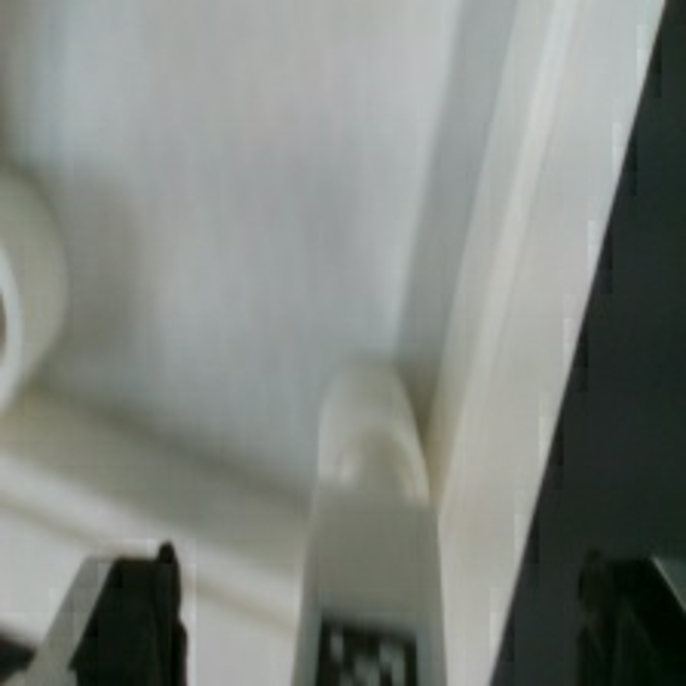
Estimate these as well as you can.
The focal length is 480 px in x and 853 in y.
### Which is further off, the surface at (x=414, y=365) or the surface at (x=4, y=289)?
The surface at (x=414, y=365).

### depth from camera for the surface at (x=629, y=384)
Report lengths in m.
0.168 metres.

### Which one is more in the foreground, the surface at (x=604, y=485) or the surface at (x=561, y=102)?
The surface at (x=561, y=102).

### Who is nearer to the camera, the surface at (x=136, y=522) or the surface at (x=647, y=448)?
The surface at (x=136, y=522).

